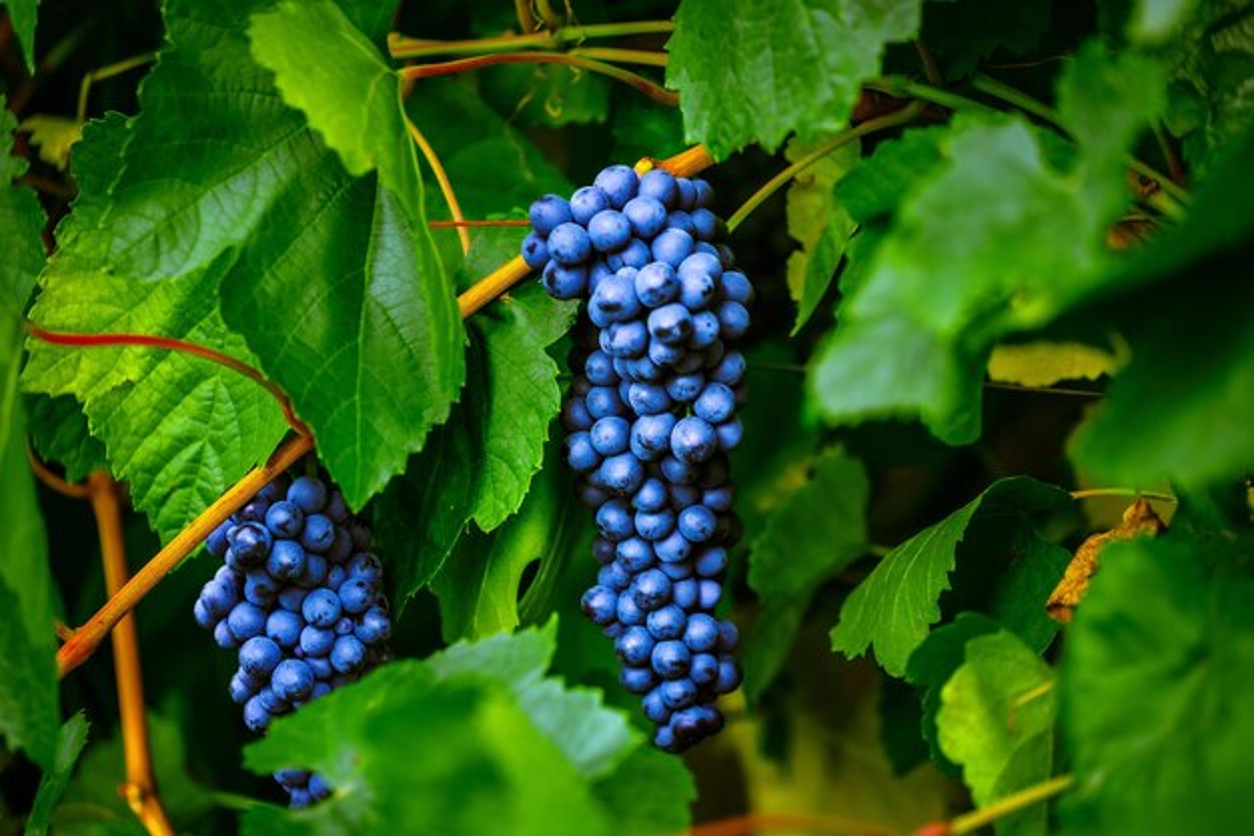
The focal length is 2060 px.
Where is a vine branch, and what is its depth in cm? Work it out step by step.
Position in the image: (523, 41)
Opposite edges: (389, 51), (674, 25)
Apparent span = √((674 - 389)² + (51 - 25)²) = 286 px
Real span ≈ 10.9 cm
Depth = focal length · real span / apparent span = 2060 · 10.9 / 286 = 78.5 cm
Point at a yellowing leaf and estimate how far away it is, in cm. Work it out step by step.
Position in the image: (1050, 363)
Opposite edges: (988, 365), (1122, 361)
Apparent span = √((1122 - 988)² + (365 - 361)²) = 134 px
Real span ≈ 5.5 cm
Depth = focal length · real span / apparent span = 2060 · 5.5 / 134 = 84.6 cm
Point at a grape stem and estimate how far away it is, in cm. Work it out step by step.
Position in the image: (279, 458)
Opposite edges: (57, 656), (700, 145)
Apparent span = √((700 - 57)² + (656 - 145)²) = 821 px
Real span ≈ 27.7 cm
Depth = focal length · real span / apparent span = 2060 · 27.7 / 821 = 69.5 cm
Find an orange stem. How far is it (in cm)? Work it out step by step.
Position in the image: (173, 347)
Opposite edges: (27, 323), (307, 428)
Apparent span = √((307 - 27)² + (428 - 323)²) = 299 px
Real span ≈ 9.8 cm
Depth = focal length · real span / apparent span = 2060 · 9.8 / 299 = 67.5 cm
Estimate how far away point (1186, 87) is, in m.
0.658
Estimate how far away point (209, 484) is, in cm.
71.5
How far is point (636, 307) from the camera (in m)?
0.650
